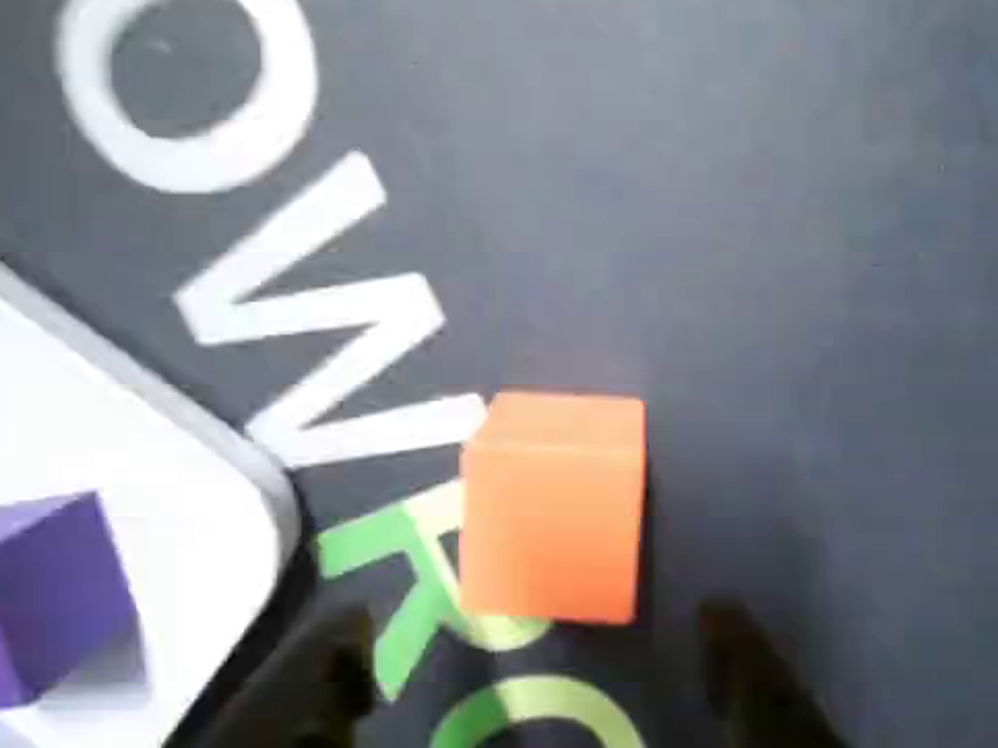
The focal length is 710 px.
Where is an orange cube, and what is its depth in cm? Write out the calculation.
Location: (550, 507)
Endpoints: (464, 503), (644, 510)
Span in the image = √((644 - 464)² + (510 - 503)²) = 180 px
Physical span ≈ 2.5 cm
Depth = focal length × physical span / span in the image = 710 × 2.5 / 180 = 9.9 cm
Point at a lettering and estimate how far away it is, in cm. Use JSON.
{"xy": [259, 236], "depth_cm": 11.7}
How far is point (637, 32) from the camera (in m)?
0.109
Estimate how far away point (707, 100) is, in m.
0.111
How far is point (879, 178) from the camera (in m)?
0.113
